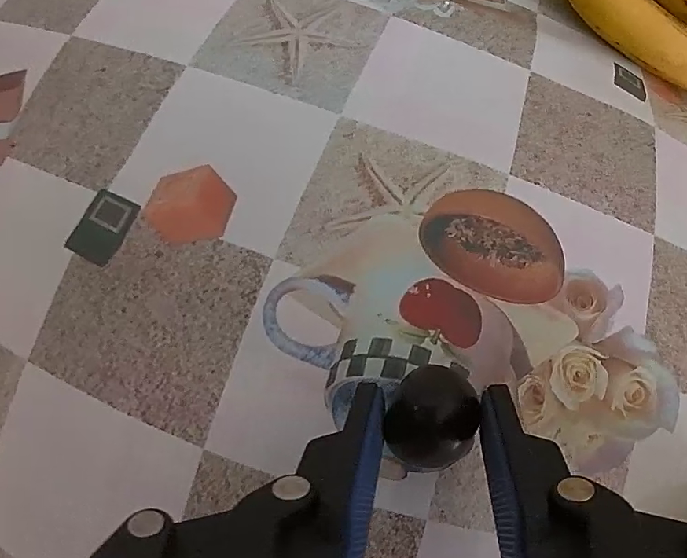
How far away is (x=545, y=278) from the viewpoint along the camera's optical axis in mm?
155

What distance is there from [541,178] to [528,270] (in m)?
0.04

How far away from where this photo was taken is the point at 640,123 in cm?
18.6

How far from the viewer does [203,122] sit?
165mm

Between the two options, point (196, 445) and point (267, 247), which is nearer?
point (196, 445)

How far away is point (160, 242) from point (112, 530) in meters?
0.09

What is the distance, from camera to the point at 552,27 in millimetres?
207

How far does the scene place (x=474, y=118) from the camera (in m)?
0.18

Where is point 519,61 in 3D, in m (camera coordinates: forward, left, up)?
(0.190, -0.076, 0.098)

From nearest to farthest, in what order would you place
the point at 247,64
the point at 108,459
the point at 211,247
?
the point at 108,459 < the point at 211,247 < the point at 247,64

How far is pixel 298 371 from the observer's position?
0.14 metres

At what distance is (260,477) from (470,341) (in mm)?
75

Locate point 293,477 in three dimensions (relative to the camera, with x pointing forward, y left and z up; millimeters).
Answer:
(81, 10, -35)

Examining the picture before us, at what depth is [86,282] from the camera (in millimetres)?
142

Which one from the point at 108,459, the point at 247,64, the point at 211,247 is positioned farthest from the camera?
the point at 247,64

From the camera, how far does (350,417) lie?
10.4 centimetres

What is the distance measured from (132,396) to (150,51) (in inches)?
5.28

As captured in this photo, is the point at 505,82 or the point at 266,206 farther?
the point at 505,82

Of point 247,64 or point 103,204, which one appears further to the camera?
point 247,64

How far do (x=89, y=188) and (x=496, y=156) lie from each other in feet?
0.49

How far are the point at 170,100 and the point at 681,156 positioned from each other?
8.90 inches

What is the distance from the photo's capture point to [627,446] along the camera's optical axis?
135 millimetres

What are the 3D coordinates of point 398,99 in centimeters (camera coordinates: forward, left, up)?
(17.6, -2.0, 6.9)
